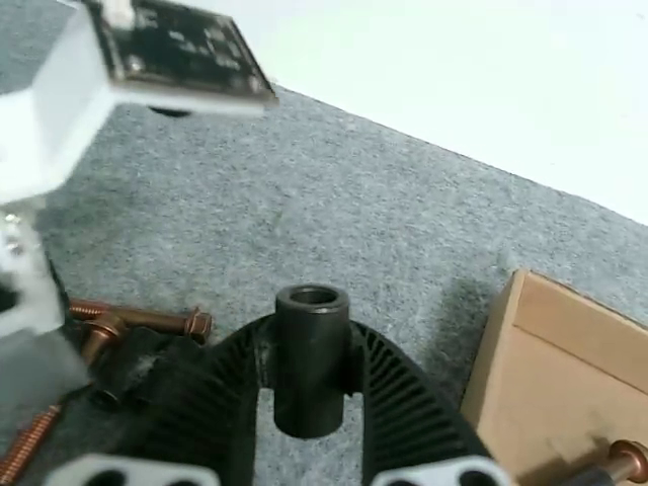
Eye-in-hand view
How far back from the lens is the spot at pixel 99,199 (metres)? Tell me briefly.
Seen from the camera, the spot at pixel 99,199 lies at a depth of 0.287 metres.

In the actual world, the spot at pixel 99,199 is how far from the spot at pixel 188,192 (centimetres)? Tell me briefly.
Going straight from the spot at pixel 99,199 to the spot at pixel 188,192 covers 5.4 centimetres.

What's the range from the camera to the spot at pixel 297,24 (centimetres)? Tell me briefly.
The distance from the camera to the spot at pixel 297,24 is 43.3 centimetres.

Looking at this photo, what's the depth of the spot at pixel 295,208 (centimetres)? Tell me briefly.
From the viewpoint of this photo, the spot at pixel 295,208 is 33.1 centimetres away.

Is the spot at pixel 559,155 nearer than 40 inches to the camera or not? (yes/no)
Yes.

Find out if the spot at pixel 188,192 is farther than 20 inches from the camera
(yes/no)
No.

